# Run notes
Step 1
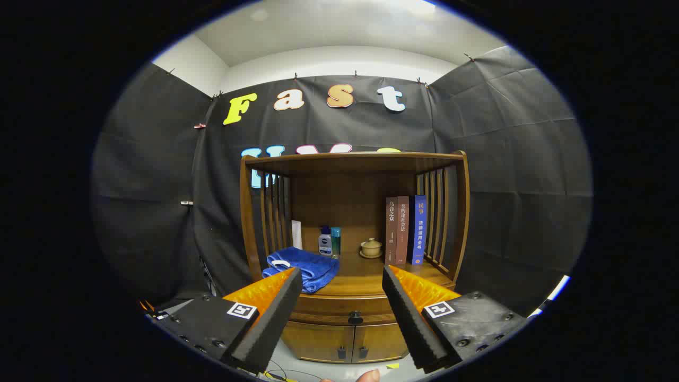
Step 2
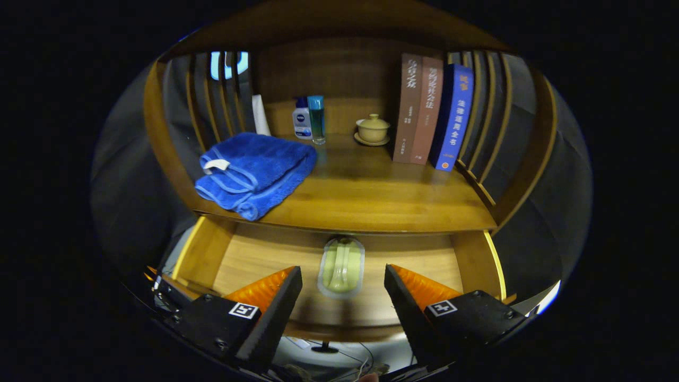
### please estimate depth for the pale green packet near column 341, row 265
I'd estimate 25.9 centimeters.

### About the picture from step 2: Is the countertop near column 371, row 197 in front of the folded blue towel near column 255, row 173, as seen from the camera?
No.

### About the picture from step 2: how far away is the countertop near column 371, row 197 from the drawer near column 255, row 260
It's about 26.4 centimeters.

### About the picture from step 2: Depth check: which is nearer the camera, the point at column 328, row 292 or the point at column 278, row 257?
The point at column 328, row 292 sits closer.

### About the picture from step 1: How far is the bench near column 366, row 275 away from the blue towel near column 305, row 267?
Around 19.1 centimeters.

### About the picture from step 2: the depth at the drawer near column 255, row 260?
29.3 centimeters, roughly.

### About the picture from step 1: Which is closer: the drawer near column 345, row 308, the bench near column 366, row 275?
Pretty sure it's the drawer.

